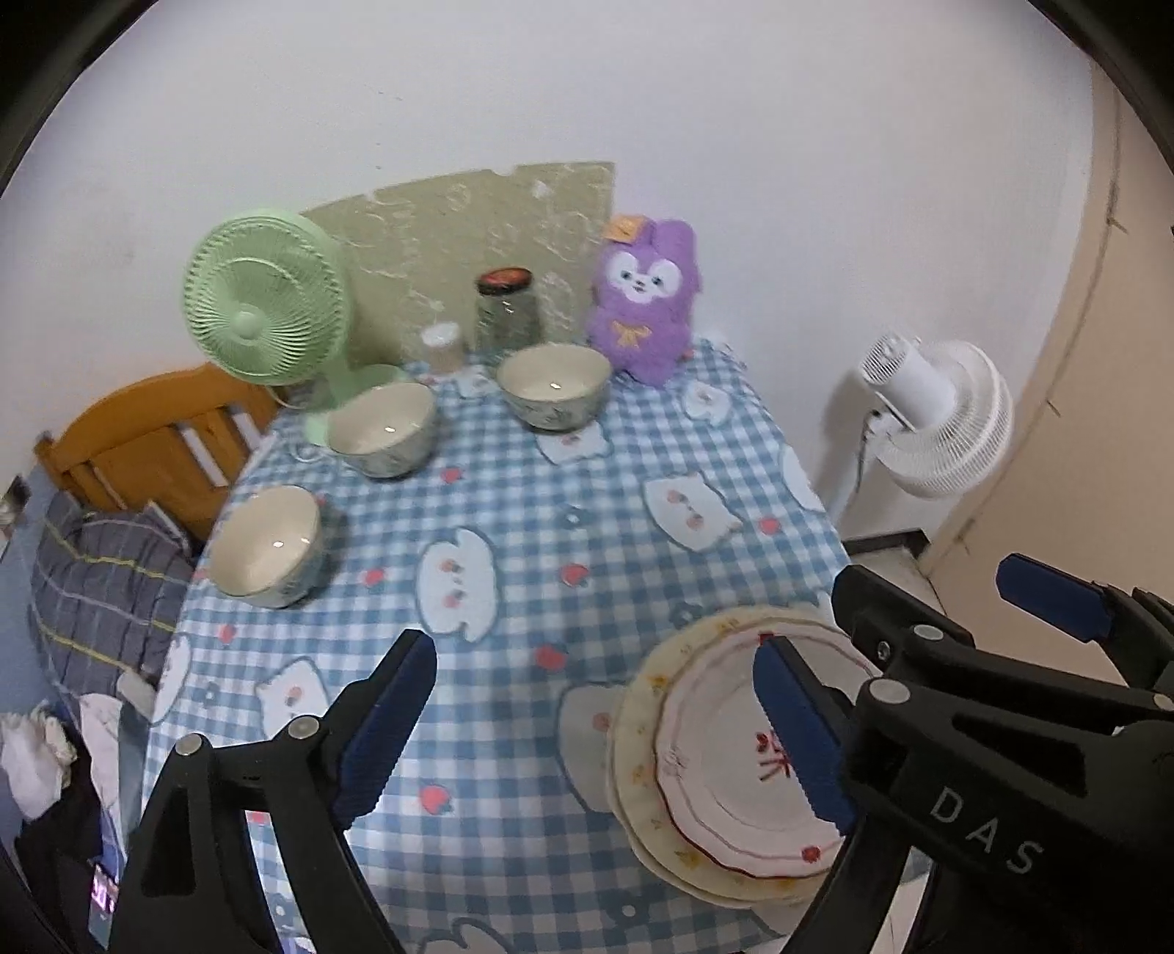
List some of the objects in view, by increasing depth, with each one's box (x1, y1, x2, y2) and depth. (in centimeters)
white plate: [609, 606, 822, 904], 22.0 cm
white plate: [655, 622, 876, 878], 24.1 cm
green fan: [183, 209, 404, 445], 31.2 cm
white bowl: [208, 486, 325, 608], 35.8 cm
white bowl: [327, 382, 438, 478], 47.6 cm
purple plush toy: [588, 220, 701, 387], 50.0 cm
white bowl: [497, 343, 612, 432], 51.5 cm
glass jar: [476, 267, 542, 368], 51.8 cm
white fan: [828, 333, 1013, 524], 53.5 cm

